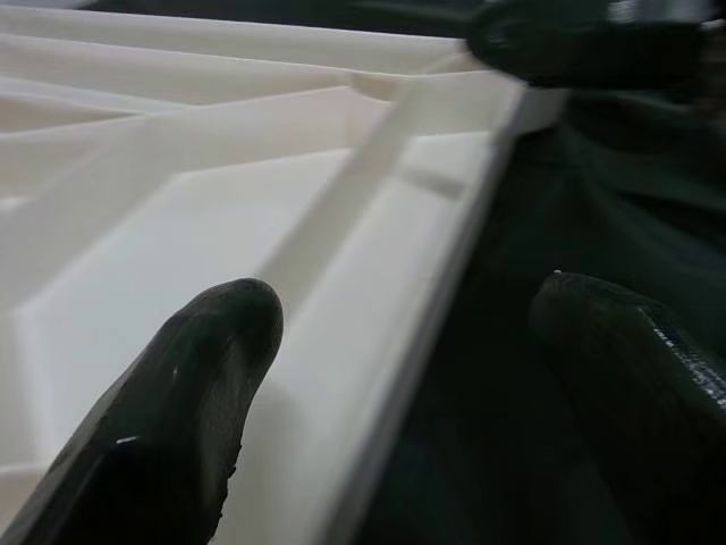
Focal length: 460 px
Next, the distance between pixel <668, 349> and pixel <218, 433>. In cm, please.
About 6.6 centimeters, straight-line.

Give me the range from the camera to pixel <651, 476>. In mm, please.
Maybe 64 millimeters.

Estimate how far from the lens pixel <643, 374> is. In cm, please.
6.6 centimeters or so.

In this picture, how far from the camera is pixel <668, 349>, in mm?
About 65 millimeters.

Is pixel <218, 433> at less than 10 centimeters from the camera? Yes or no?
Yes

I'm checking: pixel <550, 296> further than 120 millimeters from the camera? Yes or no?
No

